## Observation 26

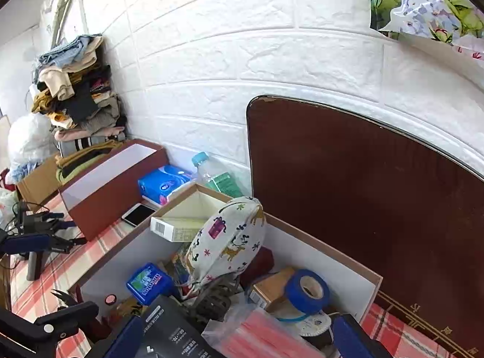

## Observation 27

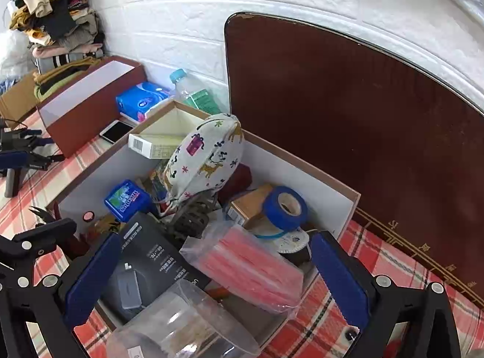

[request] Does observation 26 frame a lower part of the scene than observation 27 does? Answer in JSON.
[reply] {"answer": "no"}
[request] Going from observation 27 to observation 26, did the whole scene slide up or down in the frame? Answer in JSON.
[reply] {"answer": "down"}
